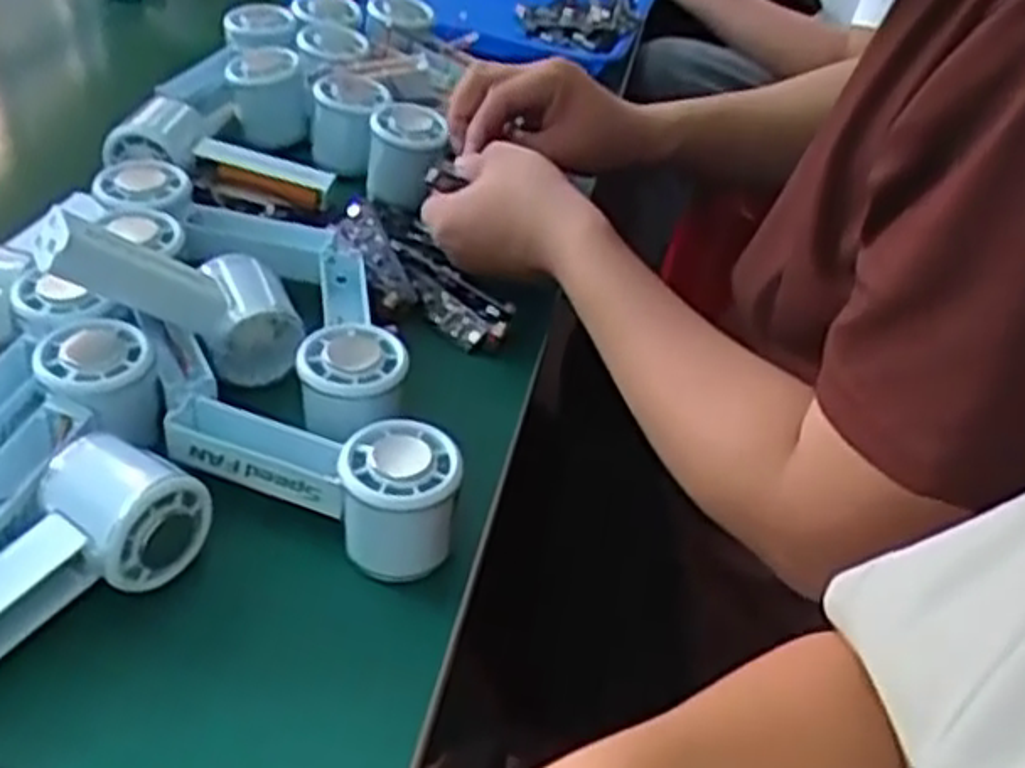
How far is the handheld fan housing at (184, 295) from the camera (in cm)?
59.0
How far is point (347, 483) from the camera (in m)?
0.51
